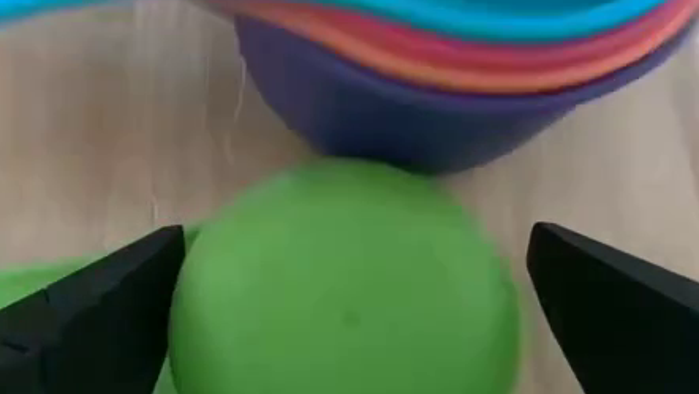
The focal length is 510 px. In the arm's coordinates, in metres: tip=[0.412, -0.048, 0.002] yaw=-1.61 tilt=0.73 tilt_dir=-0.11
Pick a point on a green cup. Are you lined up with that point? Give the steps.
Green cup: at (342, 304)
Spot straight below the gripper: (362, 255)
Gap right in the picture ≈ -0.006 m
Gap up in the picture ≈ -0.013 m
Picture right, in the arm's axes = (cos(yaw), sin(yaw)) = (cos(-1.61), sin(-1.61)) = (-0.039, -0.999)
Picture up, in the arm's axes = (-sin(yaw), cos(yaw)) = (0.999, -0.039)
Move = gap right * picture right + gap up * picture up = -0.006 * (-0.039, -0.999) + (-0.013) * (0.999, -0.039) = (-0.013, 0.007) m
Target = tip + move = (0.412, -0.048) + (-0.013, 0.007) = (0.399, -0.041) m
Distance to move = sqrt((-0.013)^2 + 0.007^2) = 0.015 m
Lined up (within 0.02 m)? 0.015 < 0.02, so yes
